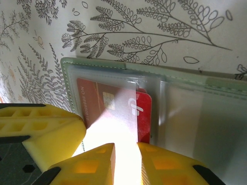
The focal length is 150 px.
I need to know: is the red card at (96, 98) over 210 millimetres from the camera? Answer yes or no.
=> No
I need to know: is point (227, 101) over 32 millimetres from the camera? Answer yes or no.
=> Yes
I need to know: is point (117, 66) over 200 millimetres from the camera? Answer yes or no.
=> No
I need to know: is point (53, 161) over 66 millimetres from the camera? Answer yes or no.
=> Yes
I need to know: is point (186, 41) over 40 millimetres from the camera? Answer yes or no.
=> Yes
